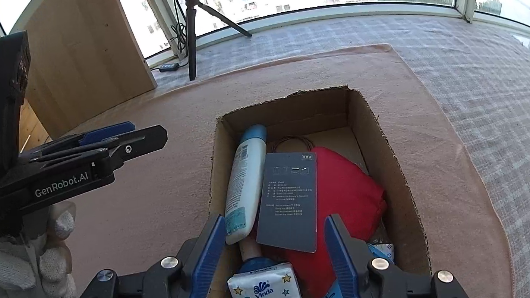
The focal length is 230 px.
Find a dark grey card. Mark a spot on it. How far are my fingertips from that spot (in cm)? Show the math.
Where the fingertips would meet: at (276, 223), depth ~ 12.9 cm
Dark grey card: at (290, 199), depth ~ 19.9 cm
Forward = object depth - fingertip depth = 19.9 - 12.9 = 7.0 cm
Right of the fingertips ~ 1.3 cm
Down from the fingertips ~ -0.2 cm
Distance = sqrt(forward**2 + right**2 + down**2) = sqrt(7.0**2 + 1.3**2 + (-0.2)**2) = 7.1 cm
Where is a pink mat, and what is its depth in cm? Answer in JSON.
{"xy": [131, 229], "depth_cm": 27.9}
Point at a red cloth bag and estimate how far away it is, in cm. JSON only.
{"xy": [351, 195], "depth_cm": 20.1}
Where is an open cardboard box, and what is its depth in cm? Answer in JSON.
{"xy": [392, 174], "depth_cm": 19.2}
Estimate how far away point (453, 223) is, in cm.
19.2
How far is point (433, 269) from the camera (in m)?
0.174
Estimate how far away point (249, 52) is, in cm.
47.5
